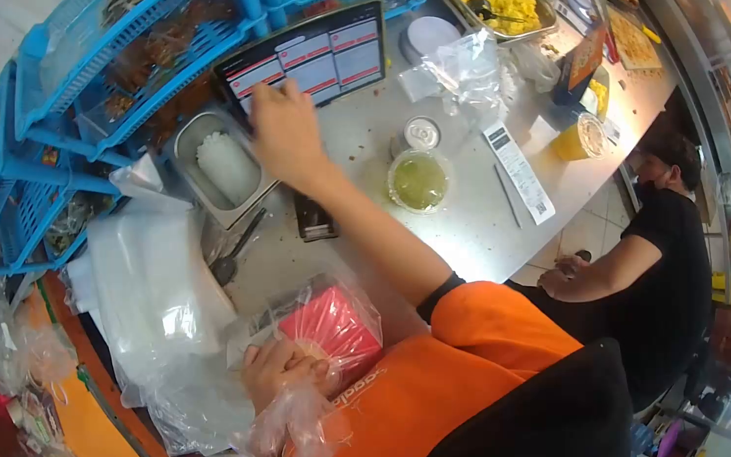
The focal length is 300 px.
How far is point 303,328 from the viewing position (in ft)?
1.061

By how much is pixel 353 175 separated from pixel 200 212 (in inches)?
9.87

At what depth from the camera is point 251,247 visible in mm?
469

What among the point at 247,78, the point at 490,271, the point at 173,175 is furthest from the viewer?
the point at 490,271

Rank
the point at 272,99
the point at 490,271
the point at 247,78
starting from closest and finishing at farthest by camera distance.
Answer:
the point at 272,99 → the point at 247,78 → the point at 490,271

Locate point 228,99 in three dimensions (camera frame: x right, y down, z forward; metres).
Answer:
(-0.197, -0.183, 0.370)

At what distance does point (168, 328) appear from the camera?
0.389 m

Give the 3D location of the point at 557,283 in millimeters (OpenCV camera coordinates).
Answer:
(615, 178, 815)

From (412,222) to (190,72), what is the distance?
15.84 inches

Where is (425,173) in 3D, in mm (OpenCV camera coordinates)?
(79, -73, 392)

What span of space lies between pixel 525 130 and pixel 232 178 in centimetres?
54.3

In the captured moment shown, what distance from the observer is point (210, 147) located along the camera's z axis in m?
0.428

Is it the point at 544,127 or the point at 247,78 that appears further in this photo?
the point at 544,127

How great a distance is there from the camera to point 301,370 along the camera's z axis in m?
0.277

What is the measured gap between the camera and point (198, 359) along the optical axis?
42.0 cm

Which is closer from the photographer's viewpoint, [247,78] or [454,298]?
[454,298]

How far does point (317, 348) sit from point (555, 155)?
0.556 metres

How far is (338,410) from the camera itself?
0.932 feet

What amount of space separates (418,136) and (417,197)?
0.087m

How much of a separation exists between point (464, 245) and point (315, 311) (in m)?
0.287

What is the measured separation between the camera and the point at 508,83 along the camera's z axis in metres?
0.515

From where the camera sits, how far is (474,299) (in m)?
0.294

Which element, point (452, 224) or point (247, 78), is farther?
point (452, 224)
